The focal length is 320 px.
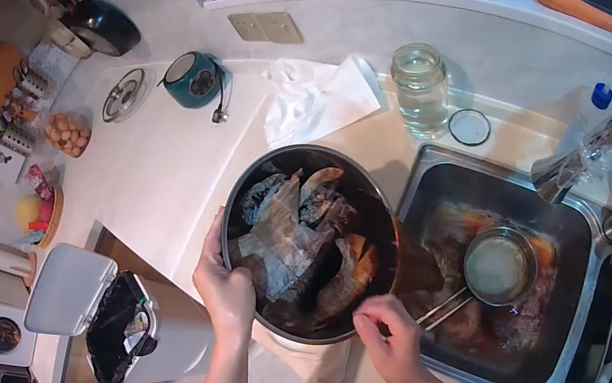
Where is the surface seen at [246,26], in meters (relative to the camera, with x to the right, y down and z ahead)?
(-0.142, -0.392, 0.681)

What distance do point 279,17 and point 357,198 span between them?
1.390 ft

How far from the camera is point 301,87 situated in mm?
718

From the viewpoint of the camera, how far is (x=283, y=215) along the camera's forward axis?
40.0cm

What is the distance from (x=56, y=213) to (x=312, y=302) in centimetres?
128.6

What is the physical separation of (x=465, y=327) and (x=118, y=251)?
3.408ft

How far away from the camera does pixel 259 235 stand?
1.277 ft

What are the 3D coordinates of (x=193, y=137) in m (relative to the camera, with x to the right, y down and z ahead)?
(-0.317, -0.157, 0.867)

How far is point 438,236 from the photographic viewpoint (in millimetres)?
711

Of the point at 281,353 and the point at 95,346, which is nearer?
the point at 281,353

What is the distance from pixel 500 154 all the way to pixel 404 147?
0.195m

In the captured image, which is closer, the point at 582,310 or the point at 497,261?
the point at 582,310

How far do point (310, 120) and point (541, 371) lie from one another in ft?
2.474

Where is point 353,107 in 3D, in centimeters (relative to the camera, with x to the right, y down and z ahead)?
(9.5, -17.3, 64.1)

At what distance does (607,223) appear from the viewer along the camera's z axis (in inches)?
15.94

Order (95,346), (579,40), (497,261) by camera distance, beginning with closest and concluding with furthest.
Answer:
(579,40), (497,261), (95,346)

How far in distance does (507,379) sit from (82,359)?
4.799 ft

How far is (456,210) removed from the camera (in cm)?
71.8

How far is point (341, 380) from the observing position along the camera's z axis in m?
0.478

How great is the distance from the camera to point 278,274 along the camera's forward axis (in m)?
0.381

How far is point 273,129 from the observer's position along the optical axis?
0.740m

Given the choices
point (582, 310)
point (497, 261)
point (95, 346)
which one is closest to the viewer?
point (582, 310)

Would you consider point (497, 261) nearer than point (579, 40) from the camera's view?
No
